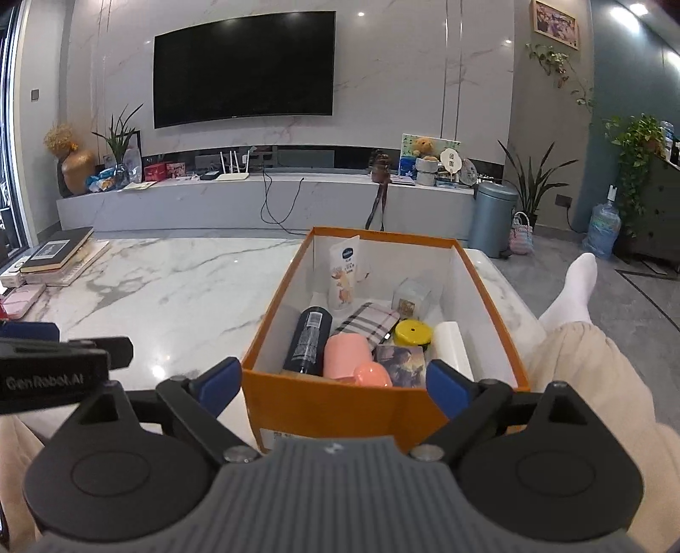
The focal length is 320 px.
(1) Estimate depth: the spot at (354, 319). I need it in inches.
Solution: Depth: 16.3 inches.
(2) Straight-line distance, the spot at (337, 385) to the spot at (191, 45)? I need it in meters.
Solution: Approximately 2.166 meters.
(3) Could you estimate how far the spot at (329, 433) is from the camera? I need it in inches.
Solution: Maybe 8.3 inches.
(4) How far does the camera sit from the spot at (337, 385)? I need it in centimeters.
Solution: It's roughly 18.9 centimeters from the lens.
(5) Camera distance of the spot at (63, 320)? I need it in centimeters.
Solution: That's 37.0 centimeters.
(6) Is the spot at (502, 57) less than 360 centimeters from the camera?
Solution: Yes.
